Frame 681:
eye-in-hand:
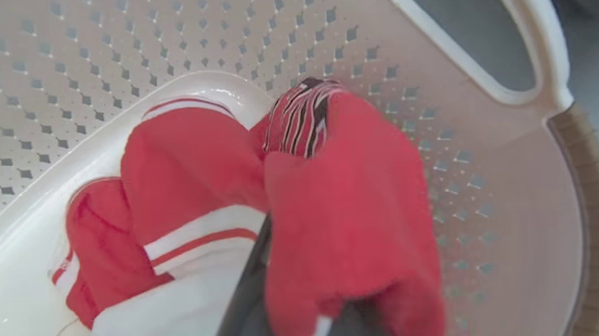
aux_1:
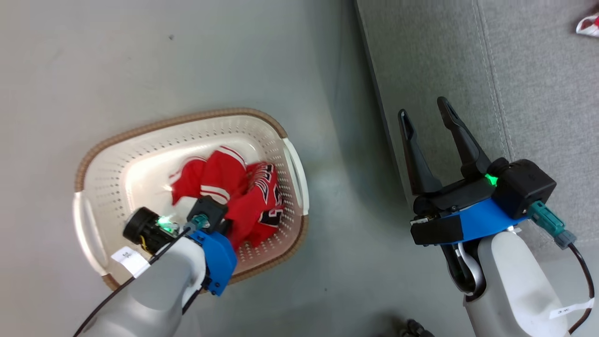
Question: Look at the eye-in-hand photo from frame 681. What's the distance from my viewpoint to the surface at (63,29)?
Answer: That's 17.1 centimetres.

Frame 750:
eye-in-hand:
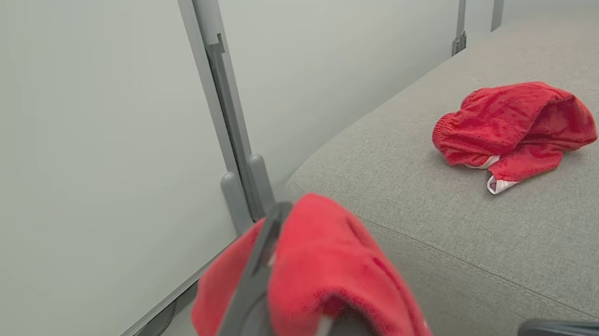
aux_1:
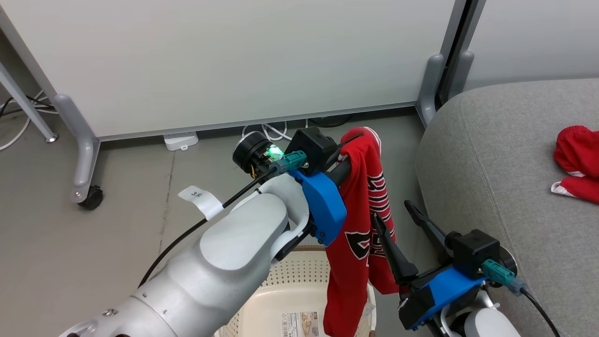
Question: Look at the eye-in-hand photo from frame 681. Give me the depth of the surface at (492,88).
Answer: That's 14.3 centimetres.

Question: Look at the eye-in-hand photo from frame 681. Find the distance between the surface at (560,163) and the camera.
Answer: About 13.2 centimetres.

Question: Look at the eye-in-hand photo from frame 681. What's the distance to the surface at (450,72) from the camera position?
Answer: About 15.2 centimetres.

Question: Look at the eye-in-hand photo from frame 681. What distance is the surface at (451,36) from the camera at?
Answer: 14.4 centimetres or so.

